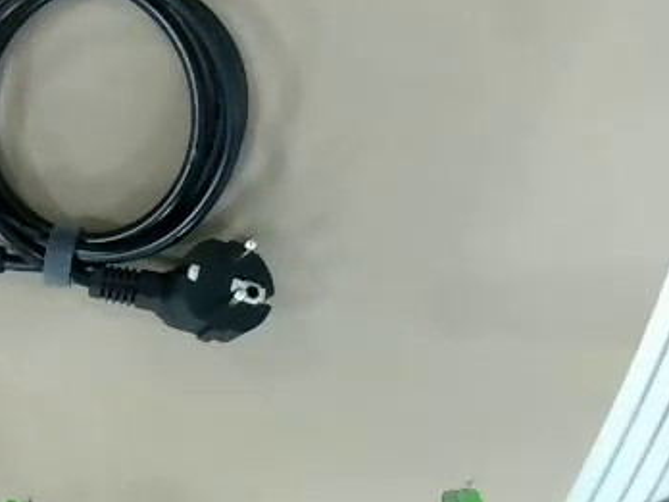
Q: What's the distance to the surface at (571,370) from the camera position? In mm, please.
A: 313
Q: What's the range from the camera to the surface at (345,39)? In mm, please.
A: 257
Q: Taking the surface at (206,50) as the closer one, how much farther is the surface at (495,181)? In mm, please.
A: 45
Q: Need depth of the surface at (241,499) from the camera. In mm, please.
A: 313
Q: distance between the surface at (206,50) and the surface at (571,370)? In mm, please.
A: 213
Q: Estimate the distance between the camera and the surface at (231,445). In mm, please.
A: 304
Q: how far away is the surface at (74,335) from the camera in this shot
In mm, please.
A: 279
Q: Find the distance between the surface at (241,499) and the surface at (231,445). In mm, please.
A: 31
